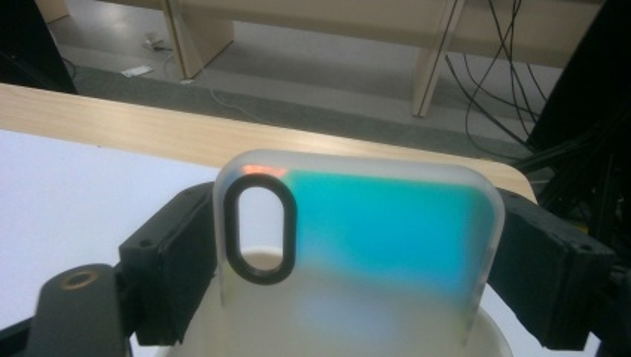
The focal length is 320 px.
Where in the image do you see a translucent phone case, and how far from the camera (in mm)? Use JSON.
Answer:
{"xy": [387, 229], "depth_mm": 76}

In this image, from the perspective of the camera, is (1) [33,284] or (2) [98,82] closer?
(1) [33,284]

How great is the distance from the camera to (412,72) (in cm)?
195.1

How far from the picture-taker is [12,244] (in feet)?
0.718

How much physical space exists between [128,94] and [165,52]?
1.527 feet

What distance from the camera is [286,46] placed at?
6.764ft

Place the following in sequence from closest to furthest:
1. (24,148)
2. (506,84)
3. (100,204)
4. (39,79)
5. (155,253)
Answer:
(155,253) → (100,204) → (24,148) → (39,79) → (506,84)

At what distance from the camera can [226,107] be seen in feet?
5.015

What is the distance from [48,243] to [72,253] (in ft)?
0.070

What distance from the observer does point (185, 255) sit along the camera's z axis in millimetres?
74

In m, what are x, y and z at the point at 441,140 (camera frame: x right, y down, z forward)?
(0.568, -0.173, 1.460)

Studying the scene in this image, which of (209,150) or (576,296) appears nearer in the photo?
(576,296)

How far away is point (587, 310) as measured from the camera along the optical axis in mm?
69

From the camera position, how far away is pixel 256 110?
1.533 metres

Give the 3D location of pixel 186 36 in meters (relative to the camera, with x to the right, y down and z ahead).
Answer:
(-0.624, -0.690, 1.557)

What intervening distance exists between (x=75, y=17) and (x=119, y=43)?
2.015 ft

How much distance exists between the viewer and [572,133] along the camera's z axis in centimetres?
103.6

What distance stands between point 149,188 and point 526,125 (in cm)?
175.4
